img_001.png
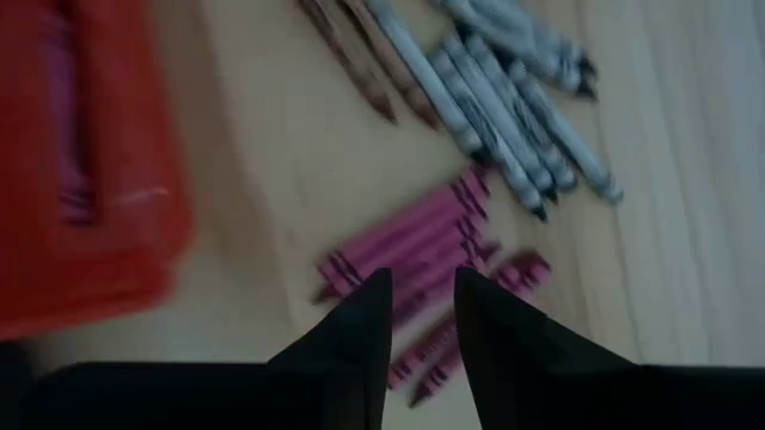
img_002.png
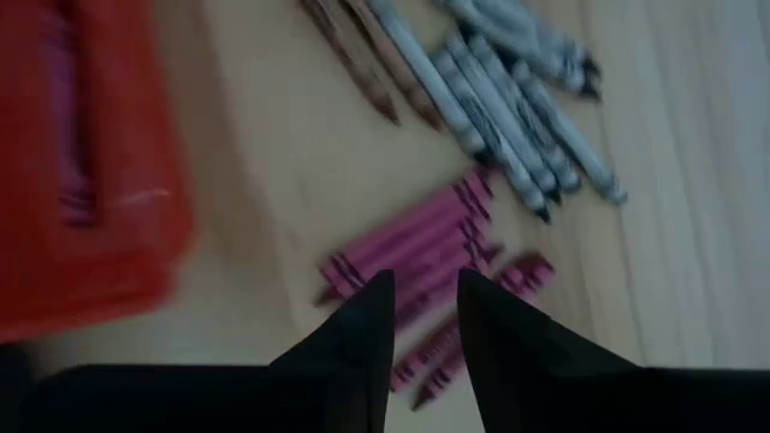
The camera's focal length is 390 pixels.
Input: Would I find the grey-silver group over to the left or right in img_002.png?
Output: right
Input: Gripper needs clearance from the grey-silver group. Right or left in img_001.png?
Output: left
